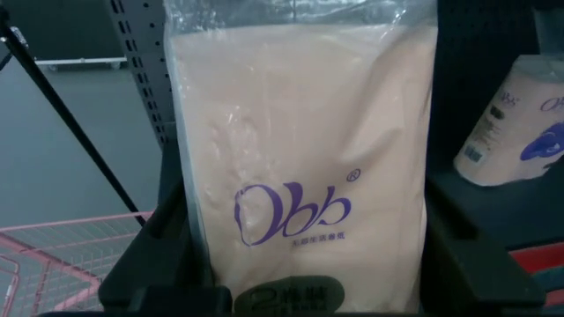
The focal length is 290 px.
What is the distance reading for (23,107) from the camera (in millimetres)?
2149

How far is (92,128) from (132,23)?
200.5cm

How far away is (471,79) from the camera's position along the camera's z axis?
1.884 ft

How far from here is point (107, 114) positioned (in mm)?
2139

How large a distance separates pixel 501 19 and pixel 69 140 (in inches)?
90.96

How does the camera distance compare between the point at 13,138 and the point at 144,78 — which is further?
the point at 13,138

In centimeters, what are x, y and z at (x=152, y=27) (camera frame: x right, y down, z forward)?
(-18.2, -18.9, 40.3)

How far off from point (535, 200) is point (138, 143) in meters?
2.028

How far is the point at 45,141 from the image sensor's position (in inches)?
75.80

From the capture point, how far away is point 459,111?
618 millimetres

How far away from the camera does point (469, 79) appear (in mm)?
573

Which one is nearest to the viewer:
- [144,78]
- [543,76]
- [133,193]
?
[543,76]

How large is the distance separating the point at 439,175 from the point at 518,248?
5.84 inches

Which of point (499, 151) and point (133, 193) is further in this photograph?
point (133, 193)

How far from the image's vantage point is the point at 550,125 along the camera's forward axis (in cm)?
40.2

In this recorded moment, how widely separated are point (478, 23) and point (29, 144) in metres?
2.451

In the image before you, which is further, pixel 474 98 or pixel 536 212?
pixel 474 98

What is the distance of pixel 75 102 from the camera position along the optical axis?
2215 mm

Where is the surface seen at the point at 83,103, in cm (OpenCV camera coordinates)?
(-153.1, -45.7, 221.2)

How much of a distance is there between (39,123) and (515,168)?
263.3 cm

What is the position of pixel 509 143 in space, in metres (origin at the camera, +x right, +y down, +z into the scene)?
(0.330, -0.027, 0.418)

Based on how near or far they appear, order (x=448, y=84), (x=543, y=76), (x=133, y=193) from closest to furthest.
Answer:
(x=543, y=76)
(x=448, y=84)
(x=133, y=193)

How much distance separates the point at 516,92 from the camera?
0.383m
